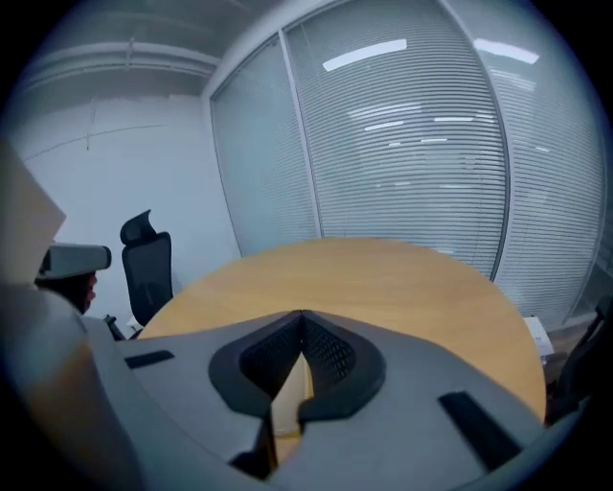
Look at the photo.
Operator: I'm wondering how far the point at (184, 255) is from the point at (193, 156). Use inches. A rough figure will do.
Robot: Straight line: 42 inches.
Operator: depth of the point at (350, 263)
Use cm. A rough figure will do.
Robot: 49 centimetres from the camera.
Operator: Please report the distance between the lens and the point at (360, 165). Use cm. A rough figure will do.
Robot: 69 centimetres from the camera.
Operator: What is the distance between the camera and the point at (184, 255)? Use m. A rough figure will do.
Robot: It's about 1.23 metres away.
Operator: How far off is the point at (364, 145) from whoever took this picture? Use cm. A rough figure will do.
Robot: It's roughly 64 centimetres from the lens.
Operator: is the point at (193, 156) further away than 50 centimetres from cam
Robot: Yes
